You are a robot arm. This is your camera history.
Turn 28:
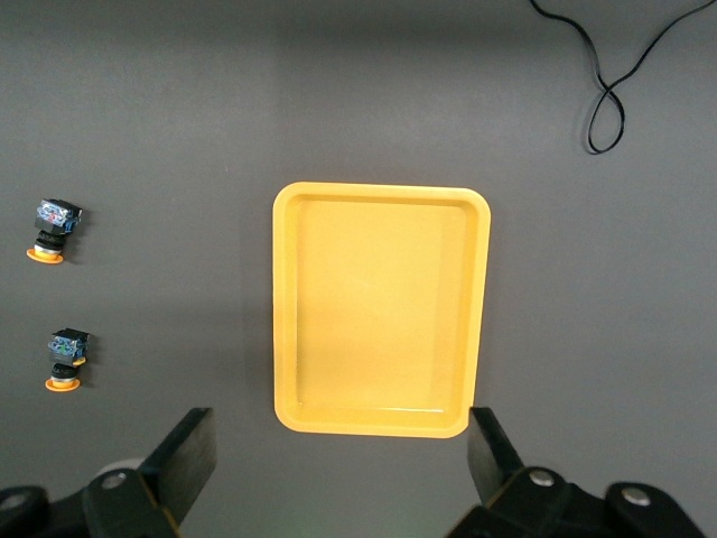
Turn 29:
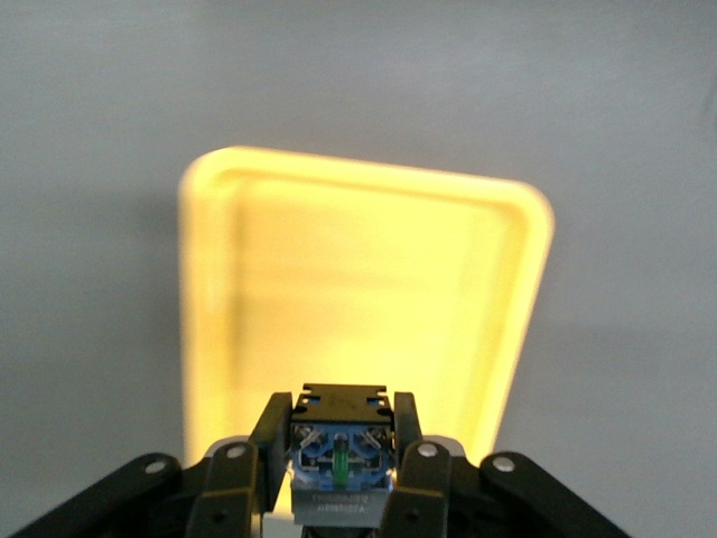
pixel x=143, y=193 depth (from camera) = 34cm
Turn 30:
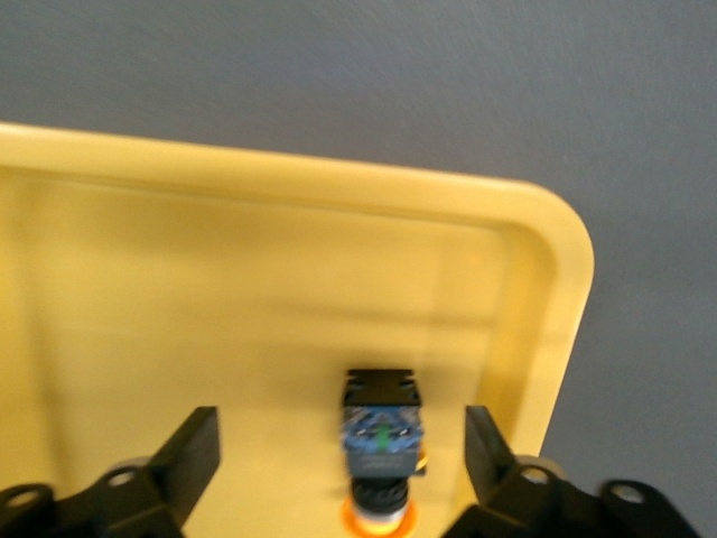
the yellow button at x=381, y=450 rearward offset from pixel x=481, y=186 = 3cm
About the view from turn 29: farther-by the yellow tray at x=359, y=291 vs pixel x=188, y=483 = 25cm
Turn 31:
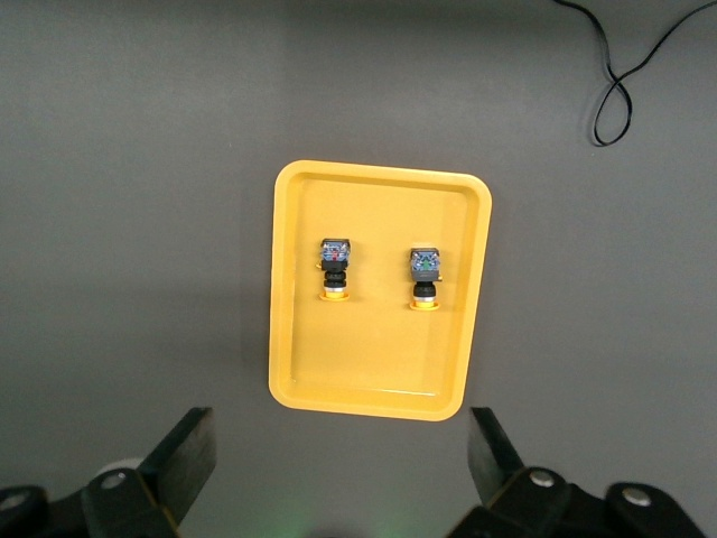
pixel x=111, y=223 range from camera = 58cm
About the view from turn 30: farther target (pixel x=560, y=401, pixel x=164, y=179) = pixel x=560, y=401
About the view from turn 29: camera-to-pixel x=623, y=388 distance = 39cm
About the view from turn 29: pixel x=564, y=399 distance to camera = 39cm
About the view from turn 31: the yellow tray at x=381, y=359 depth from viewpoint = 60cm
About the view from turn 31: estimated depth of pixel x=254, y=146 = 55cm
